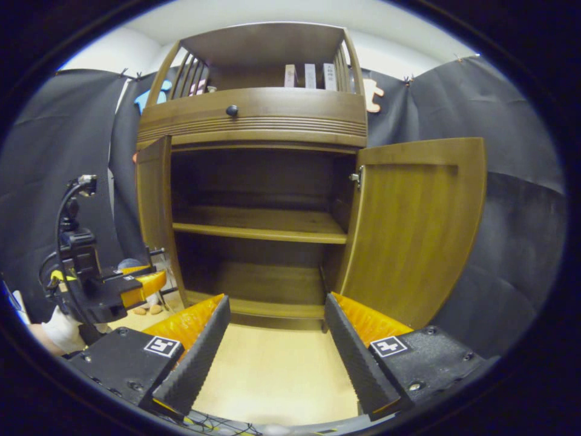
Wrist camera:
[INFO] range to the point at 192,146: 40.1 cm
[INFO] the point at 340,309 z distance from camera: 11.7 cm
[INFO] range to the point at 418,195: 21.7 cm
[INFO] true distance the point at 192,146 to the point at 377,142: 99.5 cm
[INFO] range to the point at 318,204: 79.1 cm
[INFO] farthest of the point at 376,103 and the point at 256,232: the point at 376,103
[INFO] the point at 377,142 distance from viewpoint: 97.8 cm
